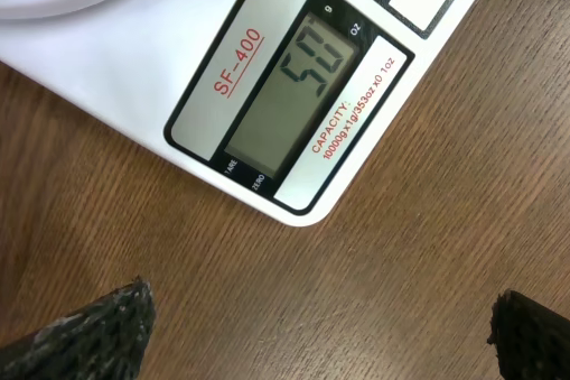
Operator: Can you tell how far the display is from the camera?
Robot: 11.7 centimeters
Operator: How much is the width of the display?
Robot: 1.9 centimeters
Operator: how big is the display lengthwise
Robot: 5.2 centimeters
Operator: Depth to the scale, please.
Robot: 11.5 centimeters
